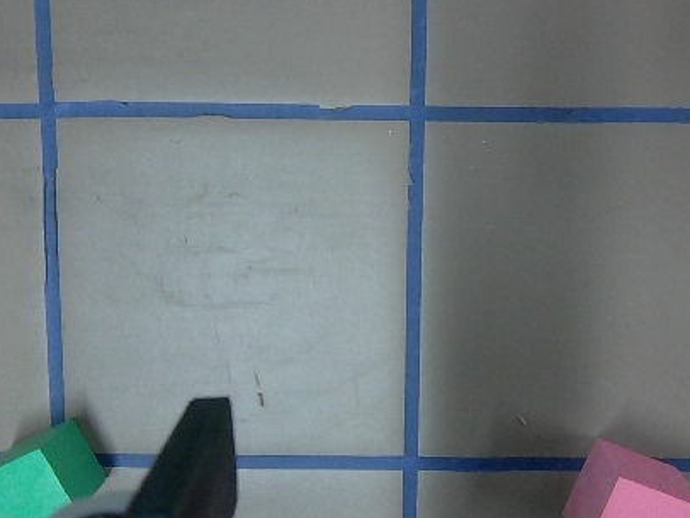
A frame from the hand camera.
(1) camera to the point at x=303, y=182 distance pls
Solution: 20.4 inches
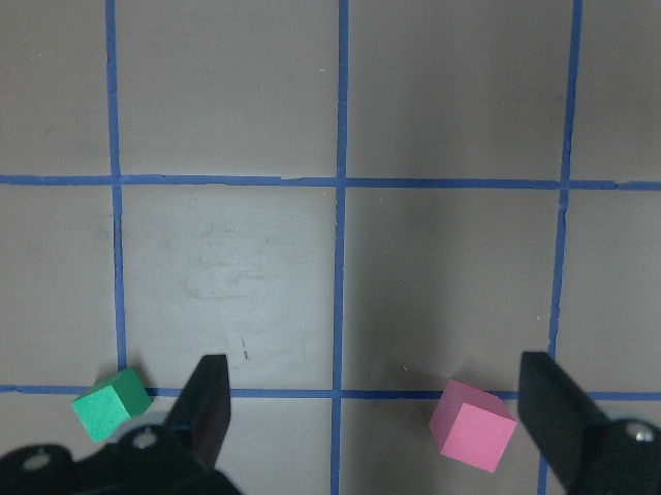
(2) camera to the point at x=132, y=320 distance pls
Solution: 20.8 inches
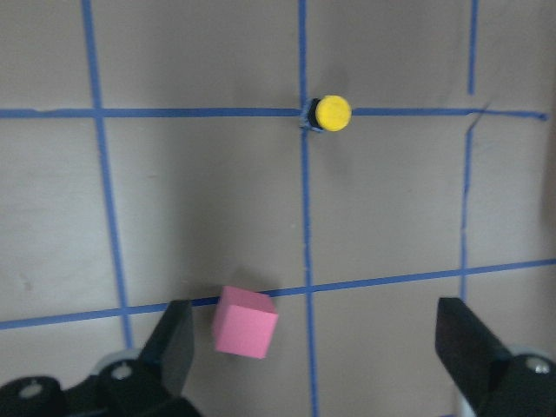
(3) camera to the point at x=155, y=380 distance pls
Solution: 3.8 inches
